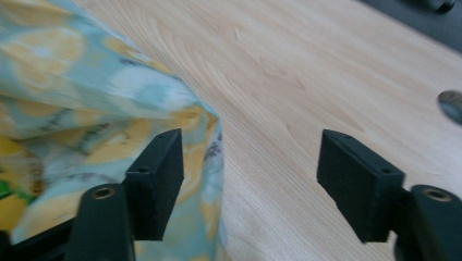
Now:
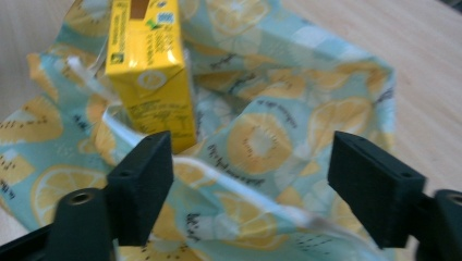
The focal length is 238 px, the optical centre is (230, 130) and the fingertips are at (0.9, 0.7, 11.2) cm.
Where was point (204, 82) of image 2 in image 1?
[52, 138]
